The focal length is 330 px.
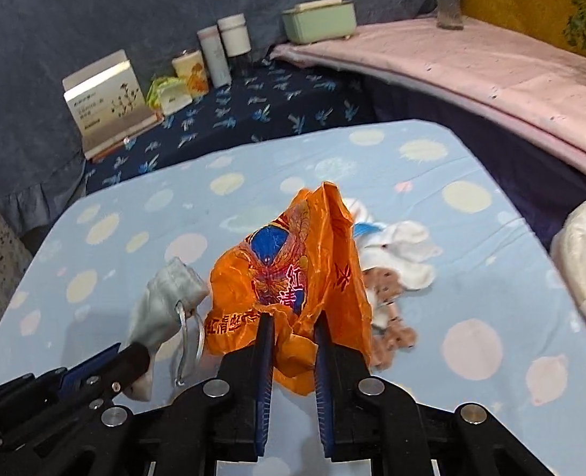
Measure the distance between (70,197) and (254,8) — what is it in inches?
31.09

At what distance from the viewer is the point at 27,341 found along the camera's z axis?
0.29m

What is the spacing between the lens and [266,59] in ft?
3.14

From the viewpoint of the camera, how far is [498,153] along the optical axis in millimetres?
573

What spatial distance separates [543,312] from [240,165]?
393mm

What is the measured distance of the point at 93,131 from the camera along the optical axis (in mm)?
769

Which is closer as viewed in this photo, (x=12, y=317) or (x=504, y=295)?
(x=504, y=295)

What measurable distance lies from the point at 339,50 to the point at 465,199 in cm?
56.2

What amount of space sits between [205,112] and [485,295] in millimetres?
733

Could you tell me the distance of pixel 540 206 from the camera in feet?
1.77

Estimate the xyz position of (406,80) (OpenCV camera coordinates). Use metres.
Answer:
(0.209, -0.291, 0.541)

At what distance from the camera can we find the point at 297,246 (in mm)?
146

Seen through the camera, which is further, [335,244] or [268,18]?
[268,18]

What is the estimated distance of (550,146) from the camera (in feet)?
1.11

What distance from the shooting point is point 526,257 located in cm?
24.2

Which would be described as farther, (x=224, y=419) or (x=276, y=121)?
(x=276, y=121)

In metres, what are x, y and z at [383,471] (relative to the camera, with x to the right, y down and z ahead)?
(0.017, 0.044, 0.050)

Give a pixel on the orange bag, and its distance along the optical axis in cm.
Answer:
(291, 289), 13.4 cm
